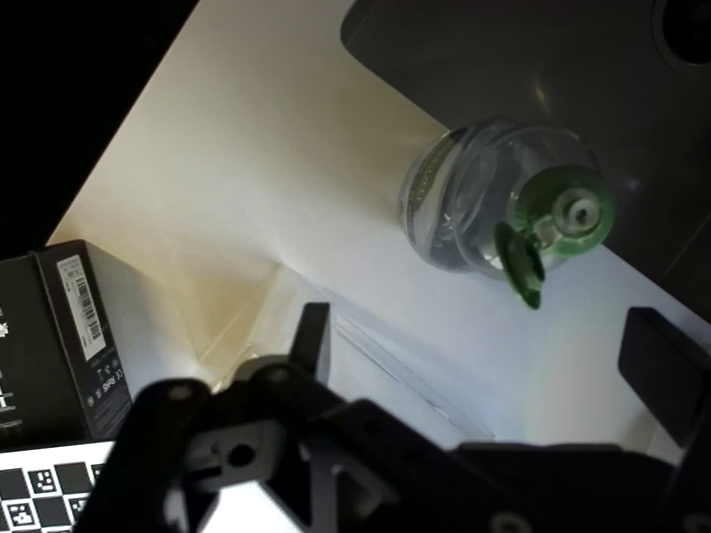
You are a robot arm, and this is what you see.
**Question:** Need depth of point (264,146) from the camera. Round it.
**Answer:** Approx. 38 cm

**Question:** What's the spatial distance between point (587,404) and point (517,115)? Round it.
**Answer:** Approx. 30 cm

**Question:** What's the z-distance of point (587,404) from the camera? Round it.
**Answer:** Approx. 43 cm

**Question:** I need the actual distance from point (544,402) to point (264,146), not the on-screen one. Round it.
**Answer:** Approx. 29 cm

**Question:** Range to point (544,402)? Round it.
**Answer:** Approx. 43 cm

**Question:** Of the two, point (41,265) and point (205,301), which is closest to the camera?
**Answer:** Point (41,265)

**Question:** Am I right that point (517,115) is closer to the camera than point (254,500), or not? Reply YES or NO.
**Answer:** NO

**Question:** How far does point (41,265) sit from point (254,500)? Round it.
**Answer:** Approx. 24 cm

